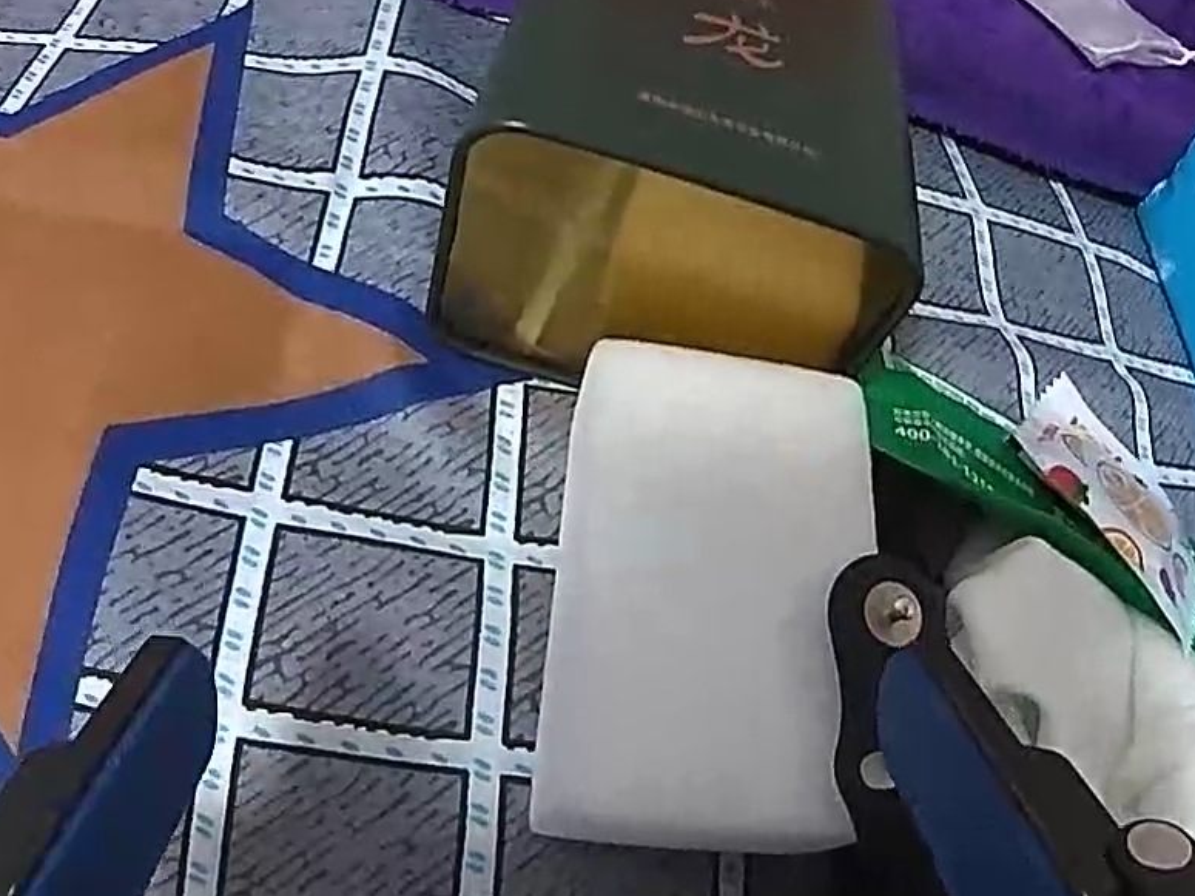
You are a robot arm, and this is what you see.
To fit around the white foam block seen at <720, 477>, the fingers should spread 41 millimeters.
